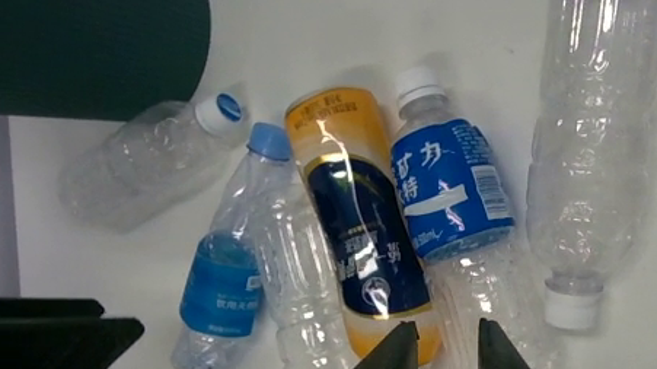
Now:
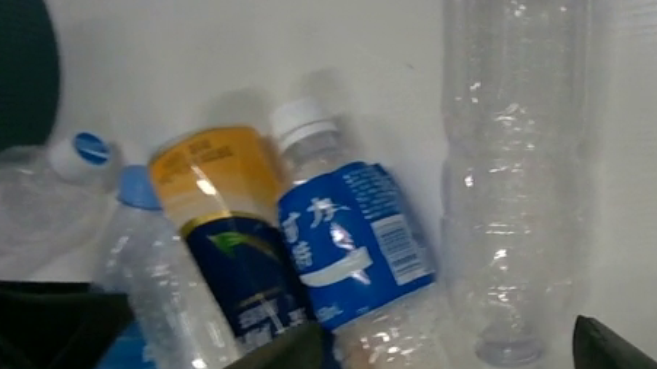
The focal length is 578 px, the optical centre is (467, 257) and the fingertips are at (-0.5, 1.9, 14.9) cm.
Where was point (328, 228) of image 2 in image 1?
[435, 166]
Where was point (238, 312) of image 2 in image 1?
[344, 239]
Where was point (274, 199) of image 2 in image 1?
[389, 145]
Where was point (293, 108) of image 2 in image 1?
[413, 73]
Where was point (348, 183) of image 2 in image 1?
[455, 133]
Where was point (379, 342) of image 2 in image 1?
[464, 268]
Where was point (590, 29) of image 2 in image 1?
out of view
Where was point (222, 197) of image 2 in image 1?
[343, 143]
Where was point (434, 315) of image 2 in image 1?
[514, 250]
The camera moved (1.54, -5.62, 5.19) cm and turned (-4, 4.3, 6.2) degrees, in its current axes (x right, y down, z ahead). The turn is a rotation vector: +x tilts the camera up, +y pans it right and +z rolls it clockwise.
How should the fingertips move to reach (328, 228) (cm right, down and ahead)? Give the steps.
Same point in image 1: (435, 166)
Lens distortion: small
With the camera's turn undone = (435, 166) rotated by (4, -4.3, -6.2) degrees = (378, 130)
Shift in y = 130 - 228 = -98 px
Pixels from centre = 130 - 257 = -127 px
Depth = (focal length · move down - pixels from centre · move ahead) / shift = (578 · (-5.62) - (-127) · 5.19) / (-98) = (-3248.36 - (-659.13)) / (-98) = -2589.23 / (-98) = 26.4 cm
Right of the camera = (x - centre x) · depth / focal length = (328 - 467) · 26.4 / 578 = -6.3 cm
Down from the camera = (y - centre y) · depth / focal length = (228 - 257) · 26.4 / 578 = -1.3 cm
Offset = (right, down, depth) - fingertips = (-6.3, -1.3, 26.4) - (-0.5, 1.9, 14.9) = (-5.8, -3.2, 11.5) cm
Between the fingers? no
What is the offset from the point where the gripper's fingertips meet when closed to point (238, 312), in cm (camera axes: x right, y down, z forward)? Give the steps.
Same point in image 1: (344, 239)
Lens distortion: small
With the camera's turn undone = (344, 239) rotated by (4, -4.3, -6.2) degrees = (294, 214)
Shift in y = 214 - 312 = -98 px
Pixels from centre = 214 - 257 = -43 px
Depth = (focal length · move down - pixels from centre · move ahead) / shift = (578 · (-5.62) - (-43) · 5.19) / (-98) = (-3248.36 - (-223.17)) / (-98) = -3025.19 / (-98) = 30.9 cm
Right of the camera = (x - centre x) · depth / focal length = (238 - 467) · 30.9 / 578 = -12.2 cm
Down from the camera = (y - centre y) · depth / focal length = (312 - 257) · 30.9 / 578 = 2.9 cm
Offset = (right, down, depth) - fingertips = (-12.2, 2.9, 30.9) - (-0.5, 1.9, 14.9) = (-11.7, 1.0, 16.0) cm
Between the fingers? no
